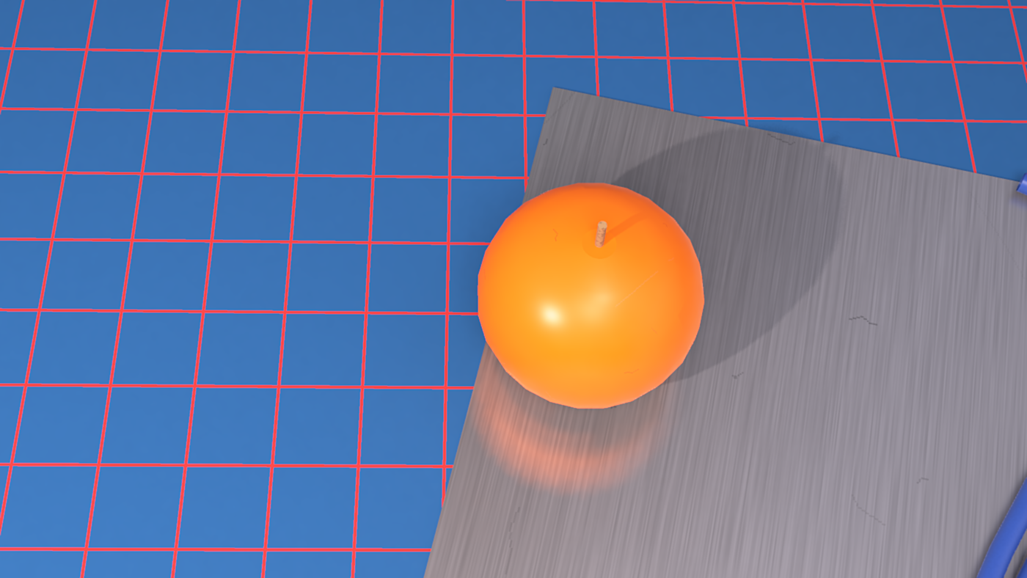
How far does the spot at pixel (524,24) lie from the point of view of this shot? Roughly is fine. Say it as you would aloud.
Forty-eight centimetres.
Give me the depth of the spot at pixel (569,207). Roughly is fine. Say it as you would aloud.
Thirty-seven centimetres.
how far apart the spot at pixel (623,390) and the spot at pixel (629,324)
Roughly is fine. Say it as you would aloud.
Two centimetres.
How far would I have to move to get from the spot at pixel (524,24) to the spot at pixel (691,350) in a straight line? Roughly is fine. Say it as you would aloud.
Fourteen centimetres.
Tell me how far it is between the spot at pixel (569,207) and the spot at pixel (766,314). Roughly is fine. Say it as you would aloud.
Nine centimetres.
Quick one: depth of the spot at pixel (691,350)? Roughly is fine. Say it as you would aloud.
Forty-two centimetres.
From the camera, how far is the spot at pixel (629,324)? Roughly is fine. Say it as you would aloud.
Thirty-six centimetres.
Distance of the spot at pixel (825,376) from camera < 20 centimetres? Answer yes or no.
No.
